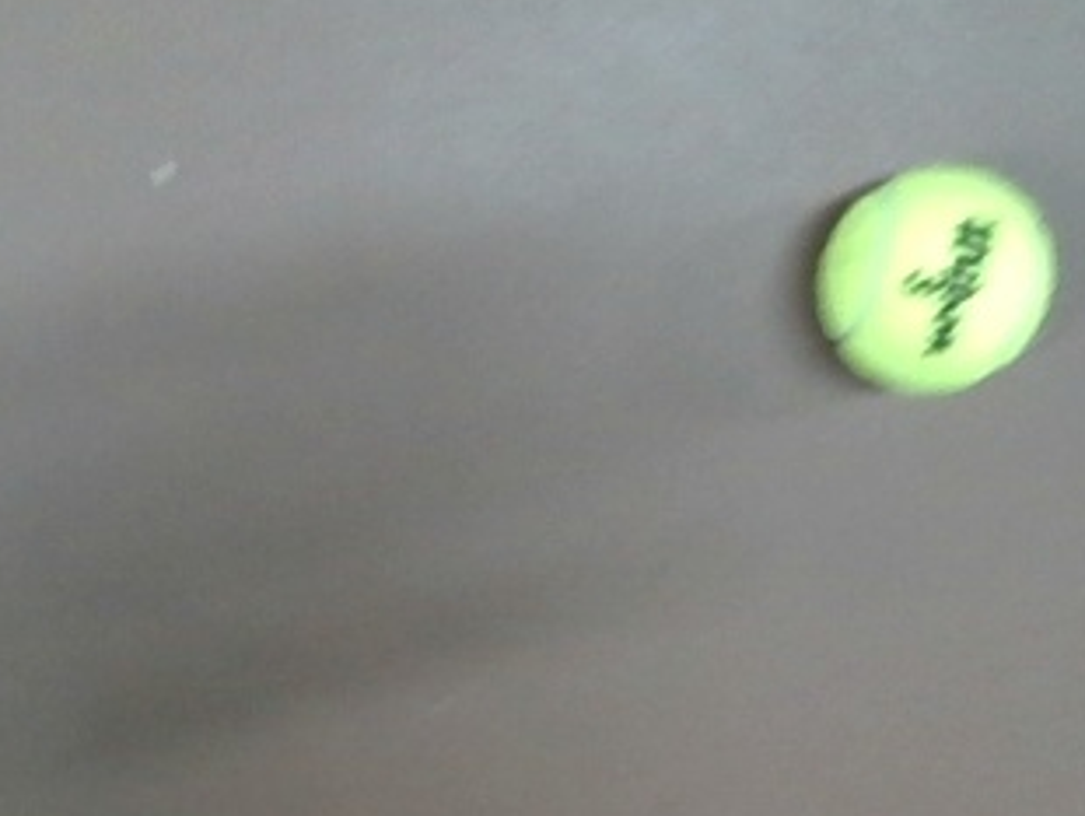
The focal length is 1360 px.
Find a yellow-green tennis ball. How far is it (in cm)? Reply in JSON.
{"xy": [939, 257], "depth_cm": 39.0}
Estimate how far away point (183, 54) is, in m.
0.422
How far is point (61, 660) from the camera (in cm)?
46.9
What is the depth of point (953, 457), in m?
0.469
